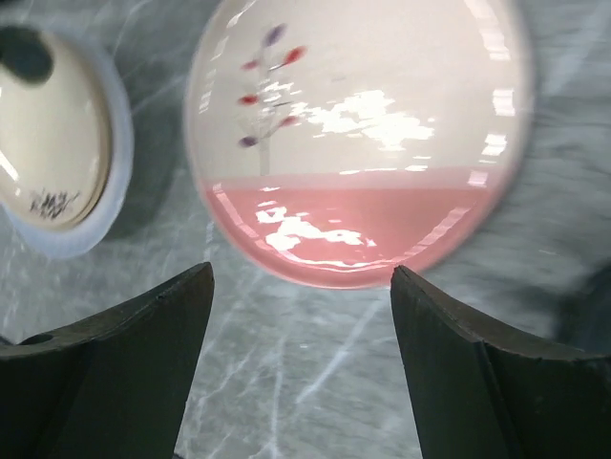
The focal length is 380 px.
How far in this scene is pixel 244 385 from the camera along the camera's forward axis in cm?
28.5

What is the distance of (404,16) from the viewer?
0.208m

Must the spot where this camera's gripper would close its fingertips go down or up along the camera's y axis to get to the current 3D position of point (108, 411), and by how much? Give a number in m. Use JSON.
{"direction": "down", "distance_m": 0.019}

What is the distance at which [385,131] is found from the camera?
0.722 feet

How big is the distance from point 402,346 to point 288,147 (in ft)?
0.516

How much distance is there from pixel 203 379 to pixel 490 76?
0.291 meters

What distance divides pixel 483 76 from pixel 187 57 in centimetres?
20.6

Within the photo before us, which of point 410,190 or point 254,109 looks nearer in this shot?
point 410,190

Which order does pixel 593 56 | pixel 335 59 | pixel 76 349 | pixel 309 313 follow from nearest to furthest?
pixel 76 349, pixel 593 56, pixel 335 59, pixel 309 313

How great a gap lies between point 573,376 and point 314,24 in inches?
9.38

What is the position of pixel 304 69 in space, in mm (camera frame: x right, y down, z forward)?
(-5, -100, 238)

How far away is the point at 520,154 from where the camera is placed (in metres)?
0.192

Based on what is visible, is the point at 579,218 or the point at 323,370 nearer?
the point at 579,218

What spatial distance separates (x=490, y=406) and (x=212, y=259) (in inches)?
9.66

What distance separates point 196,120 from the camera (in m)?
0.279

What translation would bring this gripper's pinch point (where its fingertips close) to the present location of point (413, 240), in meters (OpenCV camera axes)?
(0.064, -0.011, 0.068)

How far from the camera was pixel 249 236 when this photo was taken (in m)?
0.264

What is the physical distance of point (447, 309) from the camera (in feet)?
0.316

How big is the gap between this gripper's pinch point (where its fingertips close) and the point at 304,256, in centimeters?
10.1

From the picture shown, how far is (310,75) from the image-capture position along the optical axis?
237 mm

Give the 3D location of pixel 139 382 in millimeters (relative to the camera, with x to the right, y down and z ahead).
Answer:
(-41, 37, 89)

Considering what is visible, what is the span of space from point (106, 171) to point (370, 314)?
21.5 centimetres

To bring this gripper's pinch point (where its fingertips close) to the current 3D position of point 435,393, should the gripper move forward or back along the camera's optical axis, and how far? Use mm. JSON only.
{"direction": "back", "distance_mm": 54}

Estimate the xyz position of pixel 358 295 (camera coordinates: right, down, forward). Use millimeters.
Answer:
(29, 43, 238)

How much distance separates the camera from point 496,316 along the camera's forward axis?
20.4cm

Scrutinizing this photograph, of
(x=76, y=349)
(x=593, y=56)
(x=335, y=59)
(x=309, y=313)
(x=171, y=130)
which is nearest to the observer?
(x=76, y=349)
